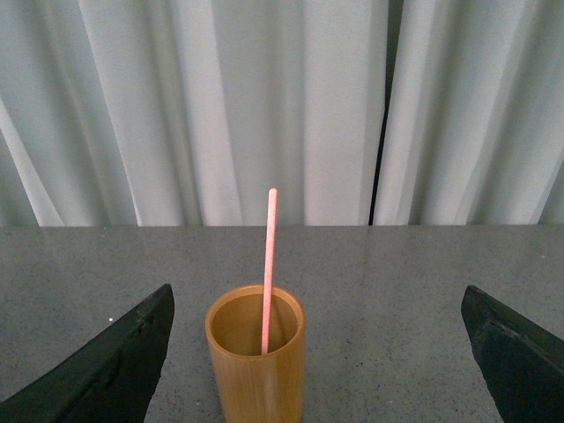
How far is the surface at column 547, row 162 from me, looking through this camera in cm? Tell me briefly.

57.9 centimetres.

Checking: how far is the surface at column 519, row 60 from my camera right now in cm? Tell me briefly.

Around 51.7 centimetres.

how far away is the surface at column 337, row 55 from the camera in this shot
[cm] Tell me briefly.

Somewhere near 49.9 centimetres.

